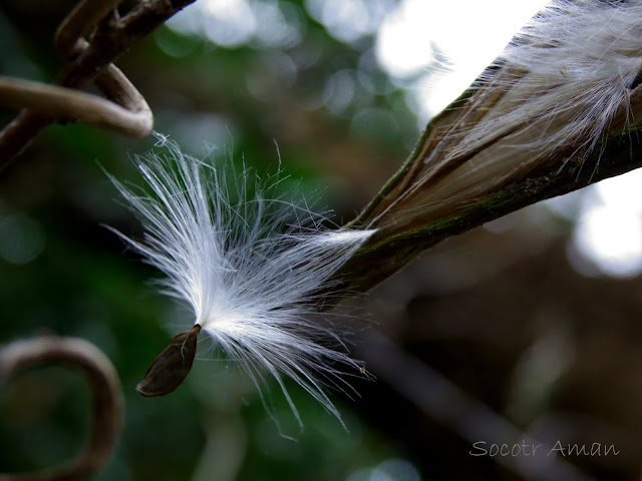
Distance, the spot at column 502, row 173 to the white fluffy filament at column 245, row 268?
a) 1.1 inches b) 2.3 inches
a
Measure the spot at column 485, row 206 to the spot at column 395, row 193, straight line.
0.3 inches
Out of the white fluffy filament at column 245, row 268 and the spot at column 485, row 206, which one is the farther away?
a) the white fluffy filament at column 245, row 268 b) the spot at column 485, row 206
a
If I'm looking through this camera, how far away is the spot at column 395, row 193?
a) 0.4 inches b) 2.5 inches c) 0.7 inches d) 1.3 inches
b
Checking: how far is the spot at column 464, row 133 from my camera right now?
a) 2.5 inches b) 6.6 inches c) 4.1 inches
a
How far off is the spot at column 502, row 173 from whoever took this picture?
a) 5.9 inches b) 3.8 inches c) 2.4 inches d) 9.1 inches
c
